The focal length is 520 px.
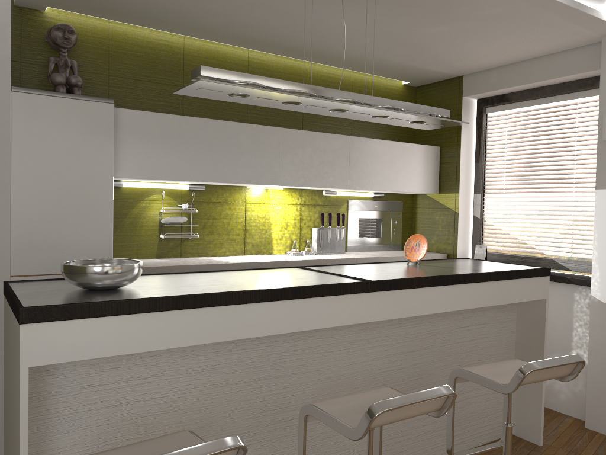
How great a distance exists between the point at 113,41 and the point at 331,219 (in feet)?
6.90

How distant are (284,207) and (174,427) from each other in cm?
239

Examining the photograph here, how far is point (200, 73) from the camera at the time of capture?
2.27 meters

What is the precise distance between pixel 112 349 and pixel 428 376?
1878mm

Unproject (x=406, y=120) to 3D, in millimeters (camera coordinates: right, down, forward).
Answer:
(594, -611, 3000)

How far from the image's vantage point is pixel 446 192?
189 inches

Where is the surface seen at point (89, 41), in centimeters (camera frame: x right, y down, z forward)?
(-140, -122, 344)

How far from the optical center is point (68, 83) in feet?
10.3

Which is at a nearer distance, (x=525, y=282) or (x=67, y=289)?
(x=67, y=289)

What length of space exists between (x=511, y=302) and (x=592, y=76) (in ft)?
6.32

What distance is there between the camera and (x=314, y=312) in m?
2.31

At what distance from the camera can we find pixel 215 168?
362 centimetres

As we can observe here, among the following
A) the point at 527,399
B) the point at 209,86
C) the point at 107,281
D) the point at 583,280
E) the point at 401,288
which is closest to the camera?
the point at 107,281

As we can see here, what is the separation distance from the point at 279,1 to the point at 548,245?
2775 millimetres

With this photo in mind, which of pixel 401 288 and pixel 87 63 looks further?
pixel 87 63

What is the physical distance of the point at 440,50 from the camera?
3.92 metres

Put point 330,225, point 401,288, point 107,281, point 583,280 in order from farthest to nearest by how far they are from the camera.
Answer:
point 330,225, point 583,280, point 401,288, point 107,281

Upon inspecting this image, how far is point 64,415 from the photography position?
1.95 m

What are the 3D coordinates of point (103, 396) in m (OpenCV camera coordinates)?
(-0.77, 0.65, 2.03)

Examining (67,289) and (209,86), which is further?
(209,86)

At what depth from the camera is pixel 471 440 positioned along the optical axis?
128 inches

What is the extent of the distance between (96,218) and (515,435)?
118 inches

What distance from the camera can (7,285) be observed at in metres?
2.11
